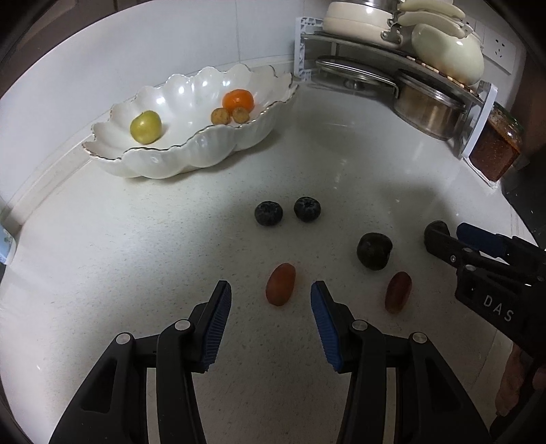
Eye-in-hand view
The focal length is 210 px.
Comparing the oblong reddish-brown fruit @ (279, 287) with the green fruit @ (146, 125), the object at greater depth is the green fruit.
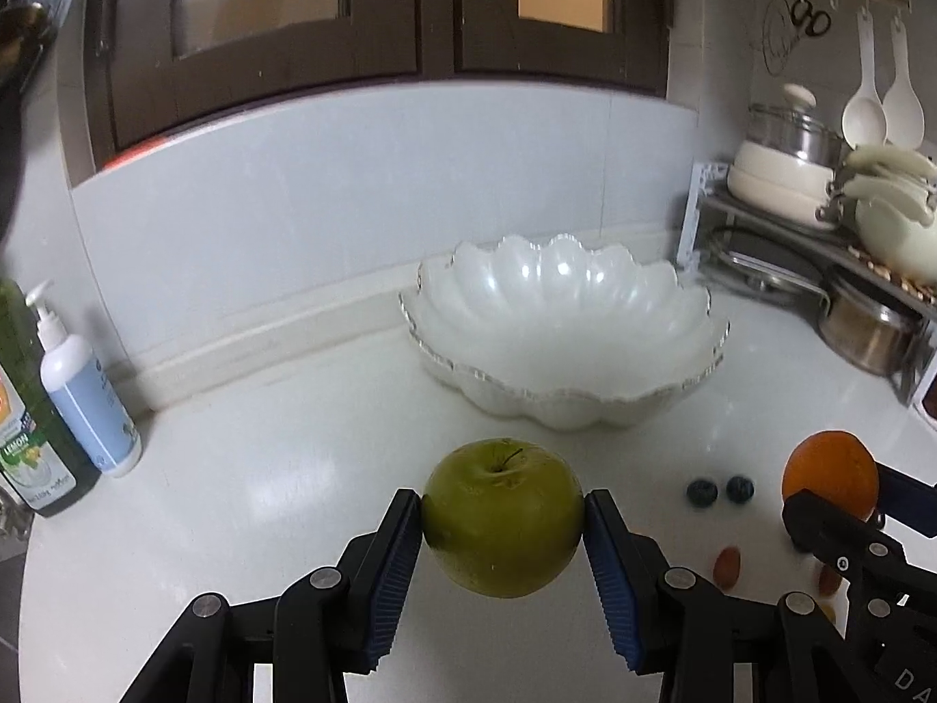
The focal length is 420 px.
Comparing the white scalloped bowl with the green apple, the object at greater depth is the white scalloped bowl.
